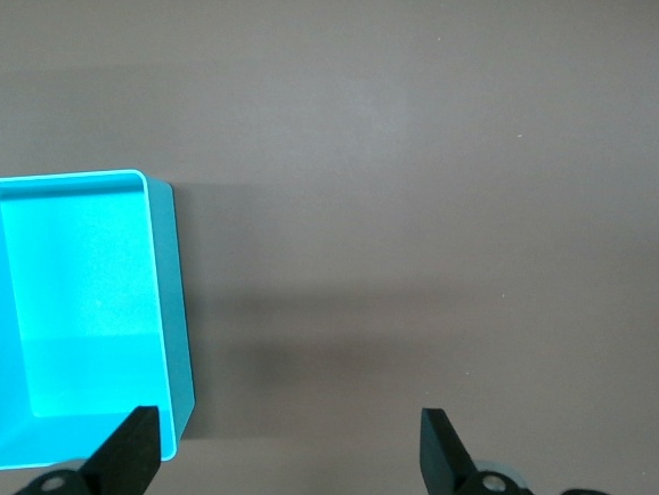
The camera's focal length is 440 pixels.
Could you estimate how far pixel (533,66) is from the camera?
Its depth is about 50.0 cm.
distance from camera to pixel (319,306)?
Estimated at 53.9 cm.
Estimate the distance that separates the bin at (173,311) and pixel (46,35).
Estimated: 34.3 cm.
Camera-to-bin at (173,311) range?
About 49.8 cm from the camera.
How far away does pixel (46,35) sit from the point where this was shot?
That's 48.8 cm.
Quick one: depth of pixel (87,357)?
Its depth is about 53.9 cm.
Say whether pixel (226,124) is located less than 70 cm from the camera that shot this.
Yes.
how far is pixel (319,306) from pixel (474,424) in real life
About 25.2 cm.
